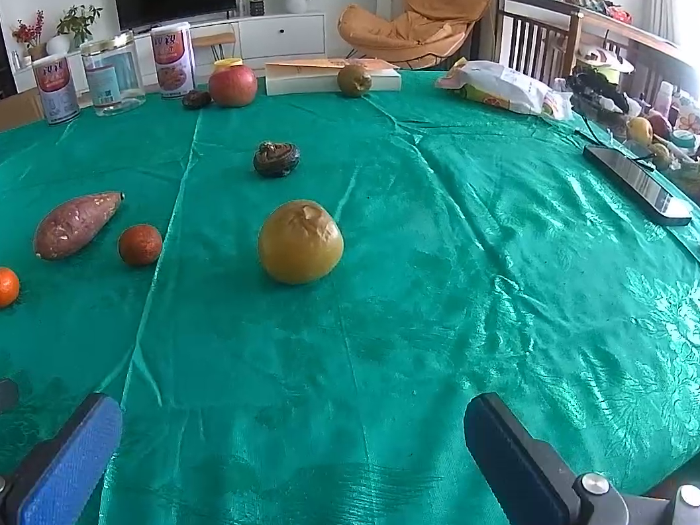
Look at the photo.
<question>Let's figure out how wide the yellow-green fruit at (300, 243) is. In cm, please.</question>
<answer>About 5.0 cm, judging by the image.</answer>
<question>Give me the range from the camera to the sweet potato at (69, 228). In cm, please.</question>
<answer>Around 27.8 cm.</answer>
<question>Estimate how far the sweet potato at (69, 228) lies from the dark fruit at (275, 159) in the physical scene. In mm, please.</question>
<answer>Best guess: 184 mm.</answer>
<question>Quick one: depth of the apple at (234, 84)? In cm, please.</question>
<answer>49.8 cm or so.</answer>
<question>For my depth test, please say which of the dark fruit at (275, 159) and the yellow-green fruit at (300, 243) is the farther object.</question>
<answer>The dark fruit is further away.</answer>
